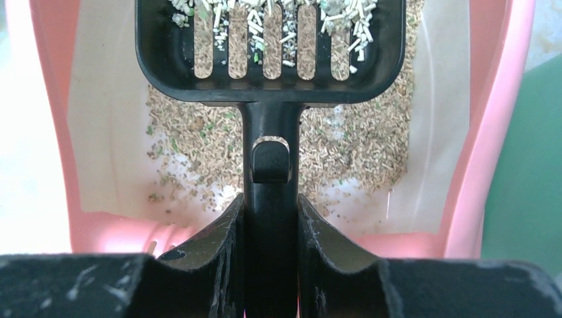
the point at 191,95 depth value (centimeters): 10.8
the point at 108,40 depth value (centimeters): 22.1
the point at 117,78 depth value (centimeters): 23.6
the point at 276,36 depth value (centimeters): 11.8
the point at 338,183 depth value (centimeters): 25.6
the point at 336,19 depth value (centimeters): 12.1
